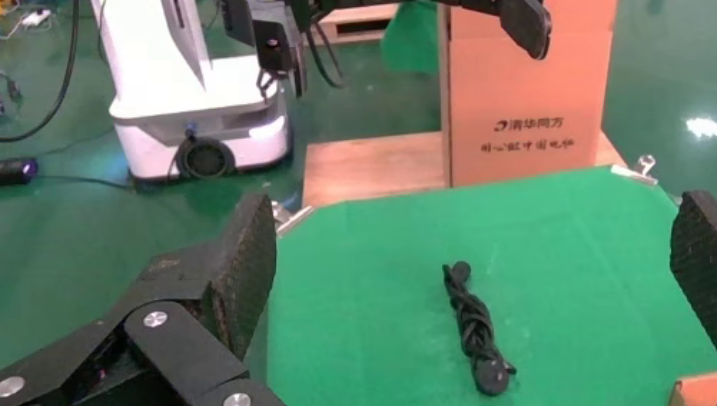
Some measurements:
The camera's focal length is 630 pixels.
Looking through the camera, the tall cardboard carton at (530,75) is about 60.8 inches away.
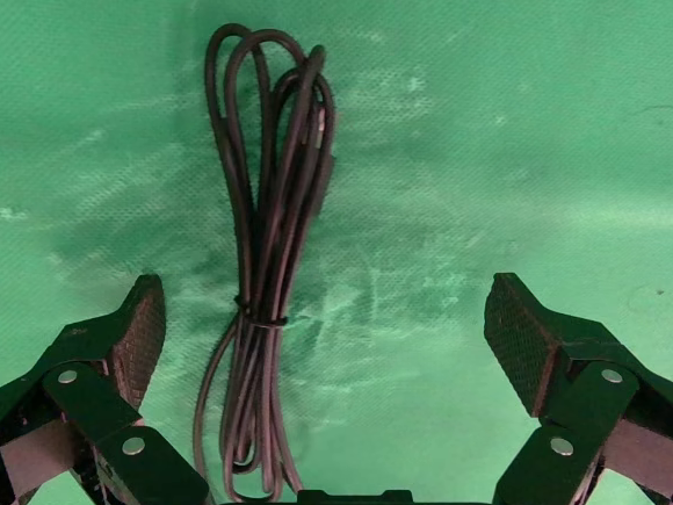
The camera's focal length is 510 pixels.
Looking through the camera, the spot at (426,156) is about 5.8 inches away.
